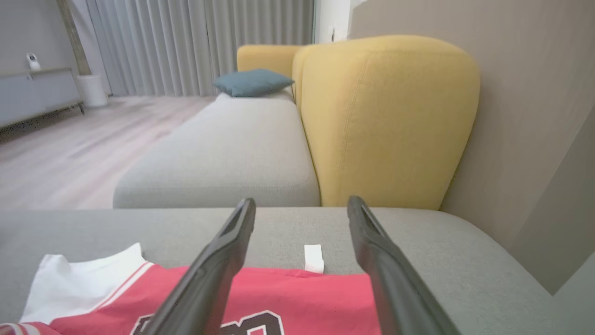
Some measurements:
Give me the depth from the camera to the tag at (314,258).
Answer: 33.2 cm
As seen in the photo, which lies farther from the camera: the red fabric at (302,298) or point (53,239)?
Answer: Point (53,239)
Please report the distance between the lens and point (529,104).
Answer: 39.3 cm
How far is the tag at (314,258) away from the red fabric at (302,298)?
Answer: 9.1 cm
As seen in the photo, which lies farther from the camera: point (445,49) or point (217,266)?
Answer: Point (445,49)
